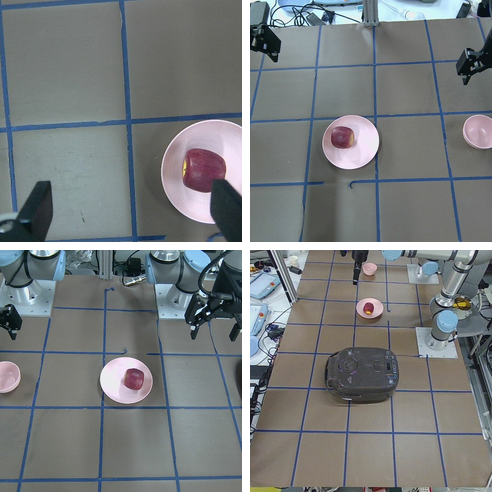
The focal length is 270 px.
Tell me the distance from the viewpoint to pixel [48, 34]. Measure in metres.
0.51 meters
From the camera's point of view, which is nearer: the apple @ [203, 169] or pixel [73, 121]?
The apple @ [203, 169]
What's the distance from my viewpoint to pixel [83, 22] in metres?
0.51 meters
At what distance from the camera does pixel [214, 115] appear in metres?
0.53 meters
Estimate, in the real 3D scene, the distance from the apple @ [203, 169] to pixel [200, 125]. Measure in metres.
0.09 meters
What depth does the camera see pixel [140, 2] at in metres?
0.51 meters
What's the distance from my viewpoint to pixel [200, 125] in metres?
0.51 meters
